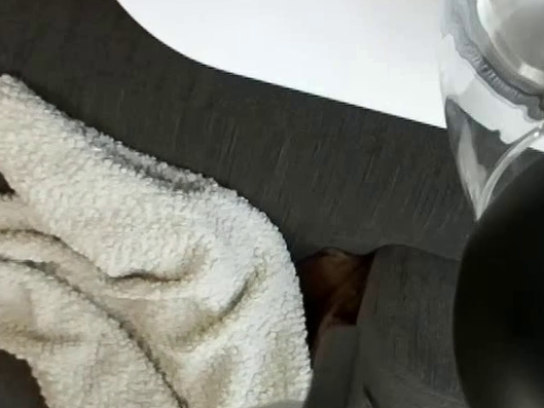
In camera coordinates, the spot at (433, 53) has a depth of 45.6 centimetres.
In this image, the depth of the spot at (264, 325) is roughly 114.5 centimetres.
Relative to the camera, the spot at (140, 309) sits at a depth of 117.4 centimetres.
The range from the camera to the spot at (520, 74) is 37.7 centimetres.
